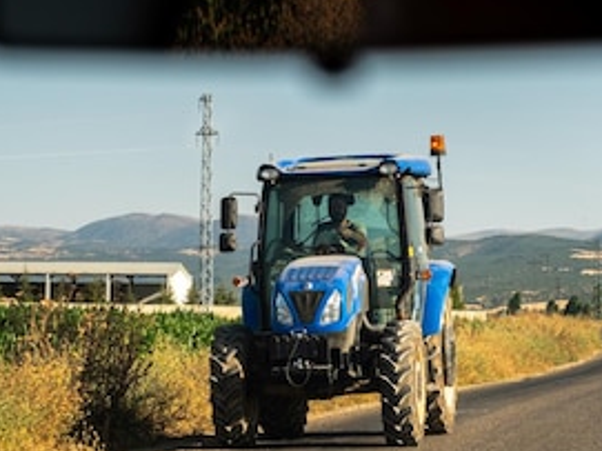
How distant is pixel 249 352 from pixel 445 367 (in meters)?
2.72

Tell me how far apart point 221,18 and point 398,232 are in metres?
12.2

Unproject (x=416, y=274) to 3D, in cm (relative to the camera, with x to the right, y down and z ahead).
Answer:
(118, 50, 1541)

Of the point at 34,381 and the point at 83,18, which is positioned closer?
the point at 83,18

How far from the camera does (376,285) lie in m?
15.3

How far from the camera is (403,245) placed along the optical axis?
15.2 metres

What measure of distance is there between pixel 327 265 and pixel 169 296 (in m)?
64.0

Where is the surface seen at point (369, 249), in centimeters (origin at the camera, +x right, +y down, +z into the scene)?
(70, 25, 1537)

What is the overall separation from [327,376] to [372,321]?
0.97 m

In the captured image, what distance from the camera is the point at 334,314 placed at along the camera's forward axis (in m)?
14.6

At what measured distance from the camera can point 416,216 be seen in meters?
15.5

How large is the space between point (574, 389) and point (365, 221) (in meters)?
12.0

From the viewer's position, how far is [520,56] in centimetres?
340

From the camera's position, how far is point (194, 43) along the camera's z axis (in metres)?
3.18

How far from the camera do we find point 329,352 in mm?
14673

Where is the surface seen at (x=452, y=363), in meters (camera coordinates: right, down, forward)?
(1.74, 1.59, 17.37)

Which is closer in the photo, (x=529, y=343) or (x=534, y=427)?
(x=534, y=427)

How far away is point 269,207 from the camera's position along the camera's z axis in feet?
49.8

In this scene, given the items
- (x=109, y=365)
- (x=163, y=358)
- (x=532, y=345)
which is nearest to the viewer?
(x=109, y=365)

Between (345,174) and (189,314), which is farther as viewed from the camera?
(189,314)

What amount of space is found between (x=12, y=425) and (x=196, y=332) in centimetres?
1771

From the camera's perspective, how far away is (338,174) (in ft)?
49.3

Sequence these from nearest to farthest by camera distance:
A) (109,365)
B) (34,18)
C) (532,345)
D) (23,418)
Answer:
(34,18), (23,418), (109,365), (532,345)
